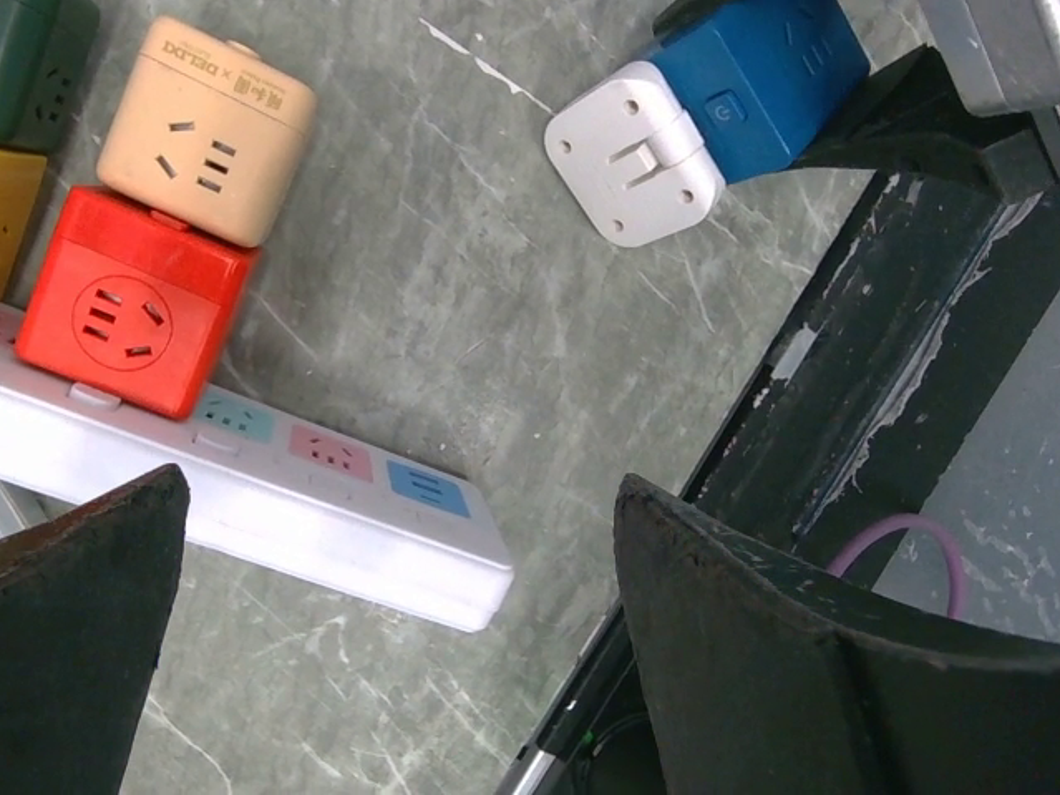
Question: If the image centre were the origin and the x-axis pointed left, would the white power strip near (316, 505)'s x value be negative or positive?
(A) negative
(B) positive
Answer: B

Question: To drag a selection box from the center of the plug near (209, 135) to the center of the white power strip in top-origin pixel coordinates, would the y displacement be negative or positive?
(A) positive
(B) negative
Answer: A

